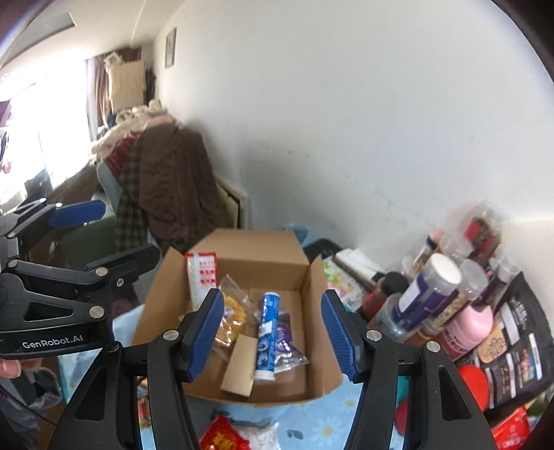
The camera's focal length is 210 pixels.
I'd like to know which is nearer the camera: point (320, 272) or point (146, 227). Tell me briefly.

Point (320, 272) is nearer.

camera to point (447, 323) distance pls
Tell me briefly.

Approximately 0.241 m.

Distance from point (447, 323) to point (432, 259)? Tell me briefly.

About 0.137 m, straight-line.

